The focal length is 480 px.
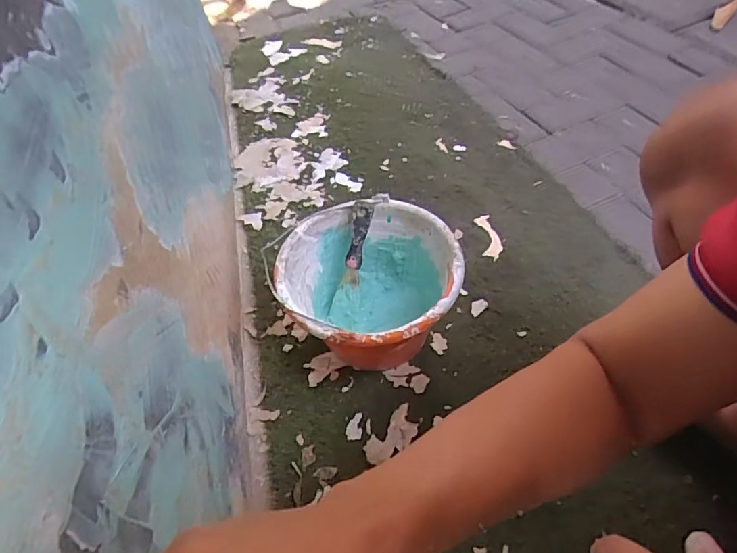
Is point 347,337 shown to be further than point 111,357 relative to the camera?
Yes

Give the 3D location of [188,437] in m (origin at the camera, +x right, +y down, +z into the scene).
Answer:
(-0.168, 0.150, 0.447)

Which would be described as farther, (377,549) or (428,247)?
(428,247)

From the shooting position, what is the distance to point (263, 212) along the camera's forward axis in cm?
94.6

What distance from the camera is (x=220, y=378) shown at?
589mm

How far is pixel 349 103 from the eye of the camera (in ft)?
3.865

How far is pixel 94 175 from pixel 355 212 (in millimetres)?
372

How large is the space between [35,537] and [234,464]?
0.350m

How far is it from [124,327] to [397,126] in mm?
864

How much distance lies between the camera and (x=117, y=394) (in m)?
0.339

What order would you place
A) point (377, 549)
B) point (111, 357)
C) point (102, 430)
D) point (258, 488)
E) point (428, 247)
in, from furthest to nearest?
1. point (428, 247)
2. point (258, 488)
3. point (111, 357)
4. point (102, 430)
5. point (377, 549)

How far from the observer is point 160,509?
35.8 cm

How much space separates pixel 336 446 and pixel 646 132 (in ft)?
3.093

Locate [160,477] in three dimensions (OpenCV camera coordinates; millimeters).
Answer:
(-162, 156, 372)

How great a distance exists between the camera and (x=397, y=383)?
2.264 feet

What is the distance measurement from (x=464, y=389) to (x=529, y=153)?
23.28 inches

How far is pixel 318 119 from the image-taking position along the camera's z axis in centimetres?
114.4

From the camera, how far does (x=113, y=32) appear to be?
1.649 ft

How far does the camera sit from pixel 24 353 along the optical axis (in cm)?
25.5

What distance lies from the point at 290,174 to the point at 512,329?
567mm

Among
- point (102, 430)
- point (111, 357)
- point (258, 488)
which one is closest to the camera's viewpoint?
point (102, 430)

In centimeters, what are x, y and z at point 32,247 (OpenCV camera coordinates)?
(-20.0, -1.7, 28.5)

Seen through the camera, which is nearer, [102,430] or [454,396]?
[102,430]
